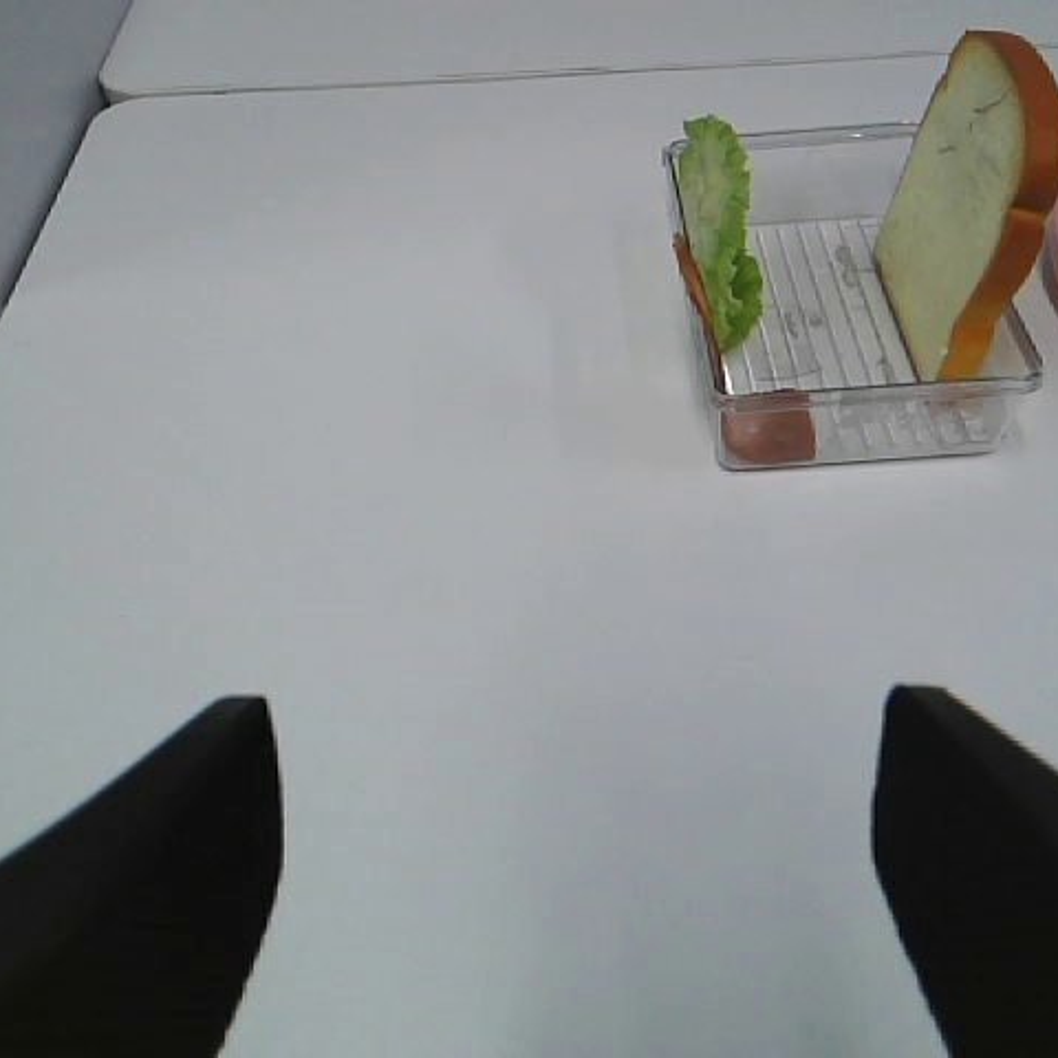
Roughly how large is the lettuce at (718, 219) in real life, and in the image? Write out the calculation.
Physical size ≈ 10.6 cm
Edges: (706, 118), (734, 350)
Size in pixels = √((734 - 706)² + (350 - 118)²) = 234 px
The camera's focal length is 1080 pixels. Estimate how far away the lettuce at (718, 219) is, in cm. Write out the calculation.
Depth = focal length · physical size / size in pixels = 1080 · 10.6 / 234 = 48.9 cm
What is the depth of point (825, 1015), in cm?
32.8
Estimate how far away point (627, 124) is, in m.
0.65
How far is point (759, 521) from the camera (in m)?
0.45
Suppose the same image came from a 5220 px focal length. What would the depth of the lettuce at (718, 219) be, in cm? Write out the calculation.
Depth = focal length · physical size / size in pixels = 5220 · 10.6 / 234 = 236.5 cm
